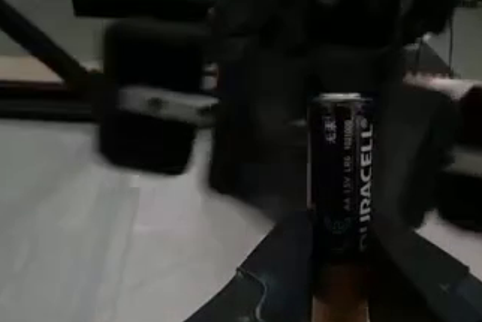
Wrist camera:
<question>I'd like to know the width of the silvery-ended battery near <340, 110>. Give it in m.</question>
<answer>0.012 meters</answer>
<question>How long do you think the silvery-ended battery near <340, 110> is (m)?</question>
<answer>0.033 meters</answer>
